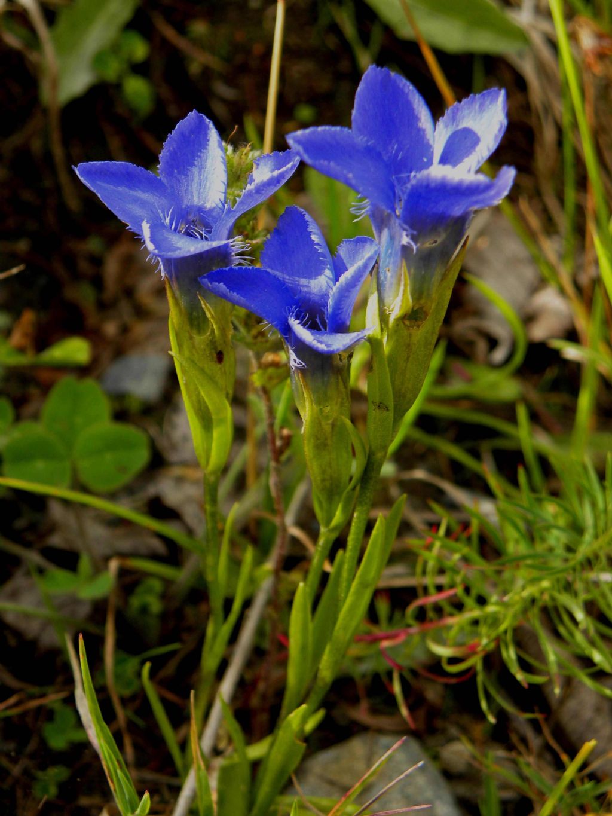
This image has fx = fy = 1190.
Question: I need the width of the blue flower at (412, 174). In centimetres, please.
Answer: 2.5 cm

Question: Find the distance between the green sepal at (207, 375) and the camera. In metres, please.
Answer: 0.143 m

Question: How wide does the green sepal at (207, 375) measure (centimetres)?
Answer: 0.7 cm

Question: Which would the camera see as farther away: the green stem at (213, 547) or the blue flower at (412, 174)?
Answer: the green stem

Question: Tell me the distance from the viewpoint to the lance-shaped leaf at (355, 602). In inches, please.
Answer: 6.0 in

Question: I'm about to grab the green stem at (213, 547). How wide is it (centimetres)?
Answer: 0.2 cm

